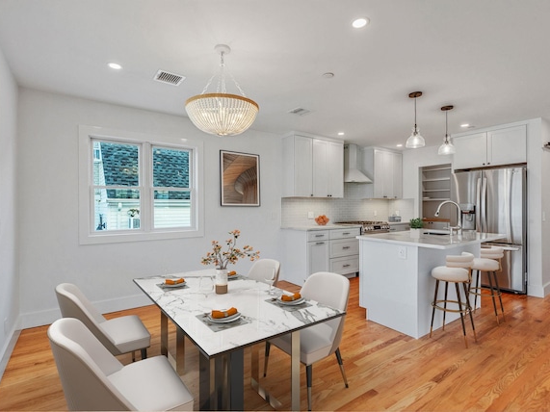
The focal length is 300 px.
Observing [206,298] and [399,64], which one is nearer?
[206,298]

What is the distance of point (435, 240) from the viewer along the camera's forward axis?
315 cm

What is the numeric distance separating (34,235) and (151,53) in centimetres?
233

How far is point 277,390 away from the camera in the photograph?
208 cm

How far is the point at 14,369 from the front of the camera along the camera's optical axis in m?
2.30

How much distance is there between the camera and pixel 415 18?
2.01m

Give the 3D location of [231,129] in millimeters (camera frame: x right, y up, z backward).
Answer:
(-316, 553, -2139)

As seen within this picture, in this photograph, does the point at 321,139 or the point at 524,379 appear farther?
the point at 321,139

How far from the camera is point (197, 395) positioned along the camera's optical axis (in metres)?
2.00

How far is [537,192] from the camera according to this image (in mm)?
4297

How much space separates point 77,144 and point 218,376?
10.2 ft

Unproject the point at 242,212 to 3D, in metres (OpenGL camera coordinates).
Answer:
(-0.52, -0.10, -4.66)

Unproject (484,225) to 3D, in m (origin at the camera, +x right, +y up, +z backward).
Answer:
(3.22, -0.30, -4.69)

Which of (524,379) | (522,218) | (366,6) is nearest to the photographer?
(366,6)

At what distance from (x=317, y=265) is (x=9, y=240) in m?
3.88

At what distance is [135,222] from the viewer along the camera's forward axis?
3.82 metres

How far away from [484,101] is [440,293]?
7.54ft

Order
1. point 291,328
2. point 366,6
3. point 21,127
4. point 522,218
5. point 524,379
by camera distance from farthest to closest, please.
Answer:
point 522,218 > point 21,127 > point 524,379 > point 366,6 > point 291,328

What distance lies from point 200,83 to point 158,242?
2.11 m

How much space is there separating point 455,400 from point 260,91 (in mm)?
3106

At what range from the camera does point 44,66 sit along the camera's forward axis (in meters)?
2.61

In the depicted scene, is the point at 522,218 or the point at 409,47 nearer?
the point at 409,47

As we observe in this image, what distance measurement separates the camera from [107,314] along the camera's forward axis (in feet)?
11.5
